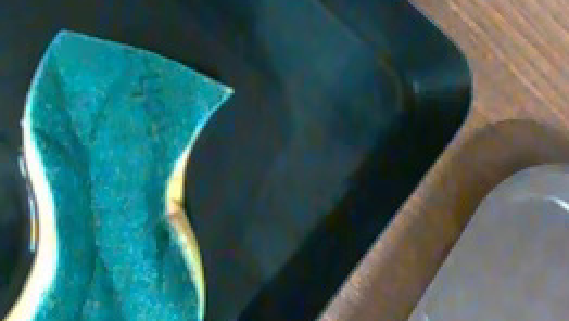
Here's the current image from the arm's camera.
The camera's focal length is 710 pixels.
Question: what depth is pixel x=192, y=157 at
Reply in plain English.
Answer: 285 millimetres or so.

Question: What distance separates the black tray at x=385, y=40 from the camera? Reply in plain English.
Answer: Approximately 300 millimetres.

Question: How far into the scene is pixel x=285, y=33, counting from the camera? Reply in plain English.
Answer: 295 millimetres.

